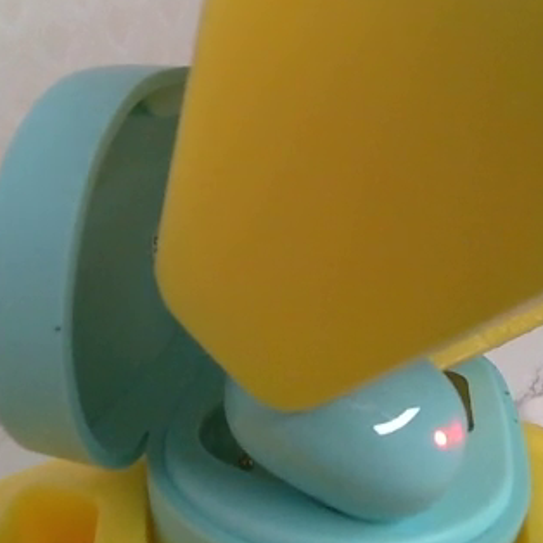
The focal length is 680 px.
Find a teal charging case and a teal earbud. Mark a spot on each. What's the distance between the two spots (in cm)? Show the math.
Teal charging case: at (97, 379), depth: about 7.1 cm
Teal earbud: at (377, 455), depth: about 5.3 cm
Offset in the image plane: about 2.8 cm
Depth offset = 7.1 - 5.3 = 1.8 cm
Distance = sqrt(offset in the image plane^2 + depth offset^2) = sqrt(2.8^2 + 1.8^2) = 3.3 cm
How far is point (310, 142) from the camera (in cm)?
3.8
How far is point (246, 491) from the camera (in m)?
0.059
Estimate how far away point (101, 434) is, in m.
0.066
